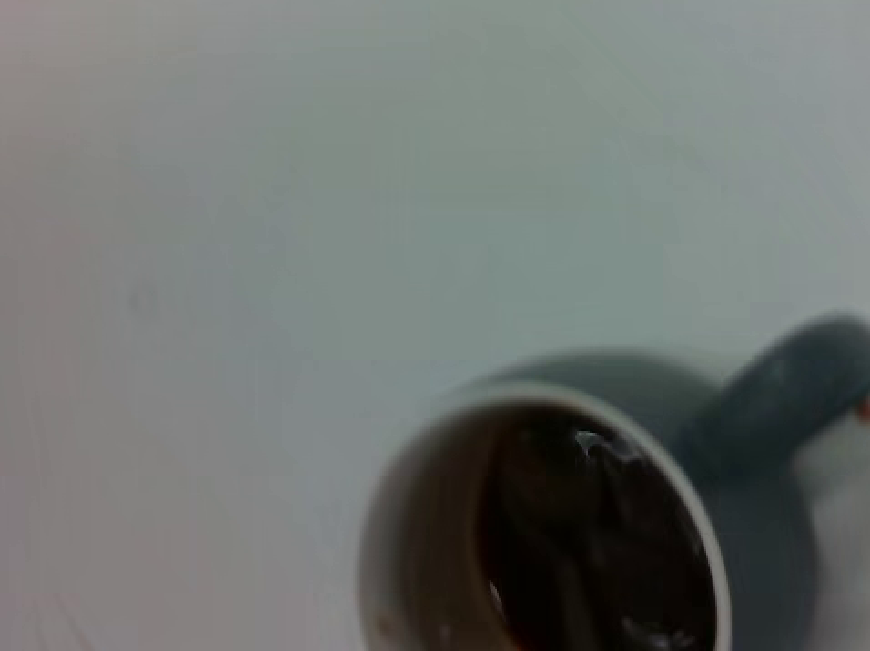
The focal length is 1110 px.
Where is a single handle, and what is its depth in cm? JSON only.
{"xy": [796, 388], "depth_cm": 21.5}
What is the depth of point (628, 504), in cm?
28.2
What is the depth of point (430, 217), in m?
0.325
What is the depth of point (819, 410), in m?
0.216
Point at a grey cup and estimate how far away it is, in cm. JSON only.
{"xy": [585, 522], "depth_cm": 28.6}
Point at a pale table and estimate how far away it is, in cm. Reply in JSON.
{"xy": [301, 86], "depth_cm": 34.9}
